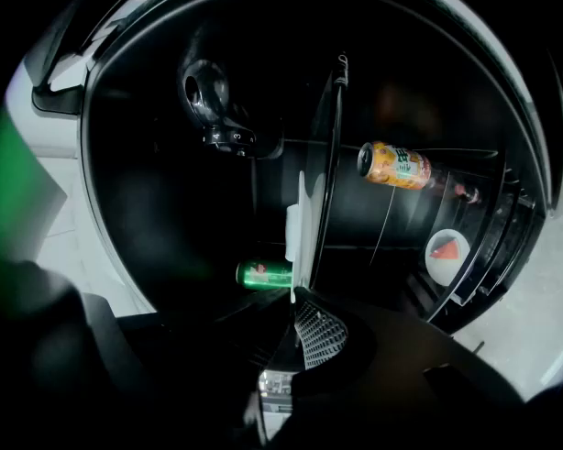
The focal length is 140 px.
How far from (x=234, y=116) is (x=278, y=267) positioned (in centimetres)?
22.0

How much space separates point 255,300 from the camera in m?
0.08

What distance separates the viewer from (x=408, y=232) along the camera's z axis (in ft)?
1.04

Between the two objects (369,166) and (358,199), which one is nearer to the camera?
(369,166)

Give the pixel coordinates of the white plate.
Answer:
(296, 229)

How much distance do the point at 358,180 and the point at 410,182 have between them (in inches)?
5.55

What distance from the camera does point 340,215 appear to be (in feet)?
1.06

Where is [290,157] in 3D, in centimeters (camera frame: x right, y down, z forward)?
(1.8, -15.0, 28.5)

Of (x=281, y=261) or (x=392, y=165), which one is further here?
(x=281, y=261)

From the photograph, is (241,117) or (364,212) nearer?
(241,117)

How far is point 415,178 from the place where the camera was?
14.2cm

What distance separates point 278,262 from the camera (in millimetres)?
246

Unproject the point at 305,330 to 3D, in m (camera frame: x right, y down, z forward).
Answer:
(0.017, 0.080, 0.090)

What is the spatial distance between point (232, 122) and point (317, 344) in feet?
0.52

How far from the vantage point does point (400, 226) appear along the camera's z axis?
0.32 m

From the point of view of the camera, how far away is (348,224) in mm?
328

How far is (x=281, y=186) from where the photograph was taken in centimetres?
31.6
